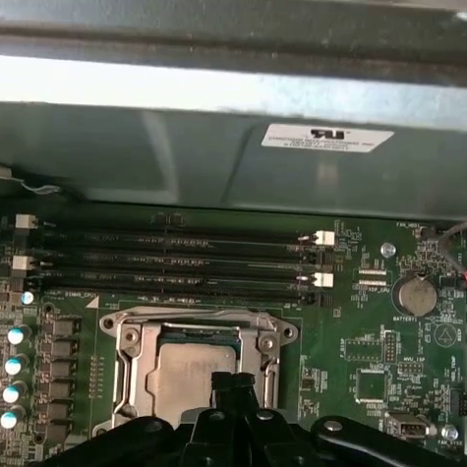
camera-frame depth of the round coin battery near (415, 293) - 20 cm
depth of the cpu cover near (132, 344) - 20 cm
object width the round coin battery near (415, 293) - 2 cm
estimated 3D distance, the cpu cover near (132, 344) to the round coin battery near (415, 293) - 15 cm
